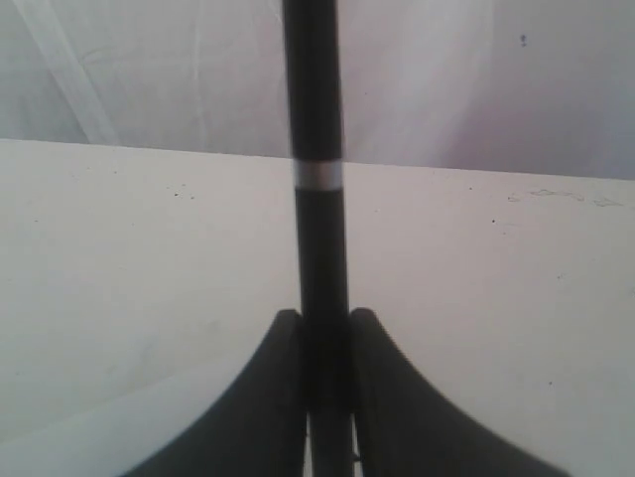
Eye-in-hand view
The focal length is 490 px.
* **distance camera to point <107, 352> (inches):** 14.5
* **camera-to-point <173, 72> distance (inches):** 25.0
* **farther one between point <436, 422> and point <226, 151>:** point <226, 151>
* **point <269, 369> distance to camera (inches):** 3.5
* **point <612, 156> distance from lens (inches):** 20.5
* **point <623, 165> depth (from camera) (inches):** 20.6
